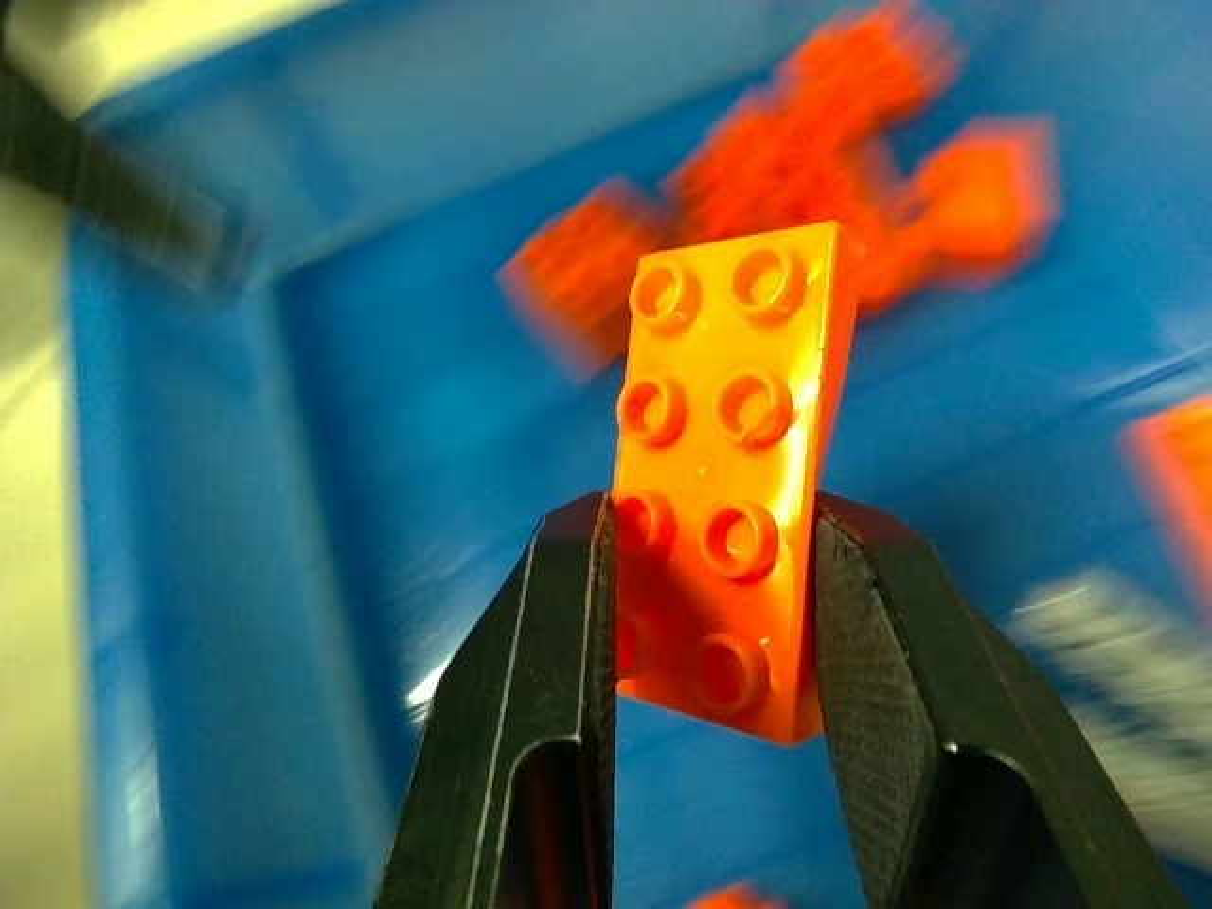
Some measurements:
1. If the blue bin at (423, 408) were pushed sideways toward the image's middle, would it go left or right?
right
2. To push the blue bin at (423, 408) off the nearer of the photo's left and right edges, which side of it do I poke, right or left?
right
